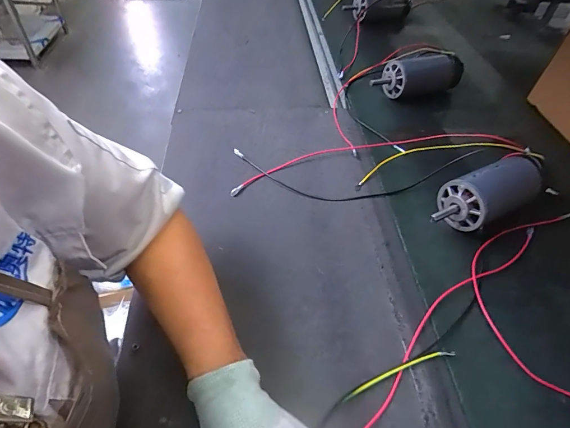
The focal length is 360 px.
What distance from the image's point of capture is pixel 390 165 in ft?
1.961

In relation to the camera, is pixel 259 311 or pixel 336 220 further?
pixel 336 220

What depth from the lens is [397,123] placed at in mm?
676

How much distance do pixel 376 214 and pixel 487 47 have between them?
0.808m

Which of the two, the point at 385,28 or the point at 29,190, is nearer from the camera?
the point at 29,190

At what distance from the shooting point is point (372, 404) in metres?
0.351

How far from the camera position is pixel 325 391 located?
355mm

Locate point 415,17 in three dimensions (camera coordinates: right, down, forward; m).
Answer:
(0.408, -0.616, 1.112)

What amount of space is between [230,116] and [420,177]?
362mm

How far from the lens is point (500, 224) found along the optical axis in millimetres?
511

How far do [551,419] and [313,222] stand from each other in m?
0.337

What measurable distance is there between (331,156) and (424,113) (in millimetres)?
277

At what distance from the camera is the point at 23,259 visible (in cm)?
19.5

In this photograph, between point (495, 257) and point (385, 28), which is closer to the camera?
point (495, 257)

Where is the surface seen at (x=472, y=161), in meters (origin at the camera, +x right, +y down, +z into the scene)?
(0.296, -0.083, 0.559)

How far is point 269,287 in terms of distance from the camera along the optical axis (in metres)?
0.438

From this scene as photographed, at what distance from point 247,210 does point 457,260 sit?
0.298m

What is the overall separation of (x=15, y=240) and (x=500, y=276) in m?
0.512

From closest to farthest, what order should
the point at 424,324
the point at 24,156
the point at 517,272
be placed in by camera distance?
the point at 24,156 → the point at 424,324 → the point at 517,272

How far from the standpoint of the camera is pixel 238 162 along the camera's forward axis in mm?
596

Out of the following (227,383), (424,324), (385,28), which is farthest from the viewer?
(385,28)

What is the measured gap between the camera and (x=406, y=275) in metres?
0.451

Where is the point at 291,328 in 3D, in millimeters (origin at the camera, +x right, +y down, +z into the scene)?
(8, 130, 402)
